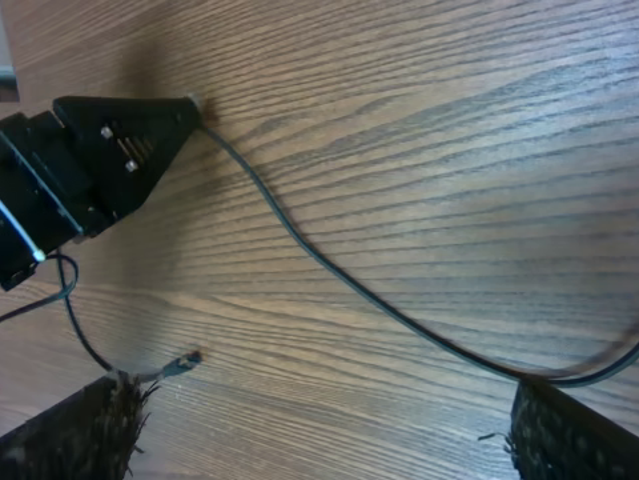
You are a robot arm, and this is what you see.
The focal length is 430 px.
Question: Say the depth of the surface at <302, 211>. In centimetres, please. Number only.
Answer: 27.3

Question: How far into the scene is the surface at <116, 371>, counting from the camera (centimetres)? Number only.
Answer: 42.1

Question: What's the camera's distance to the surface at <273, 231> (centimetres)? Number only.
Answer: 28.8

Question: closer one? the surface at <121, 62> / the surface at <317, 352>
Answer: surface at <317, 352>

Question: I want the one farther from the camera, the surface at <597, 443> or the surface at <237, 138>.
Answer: surface at <237, 138>

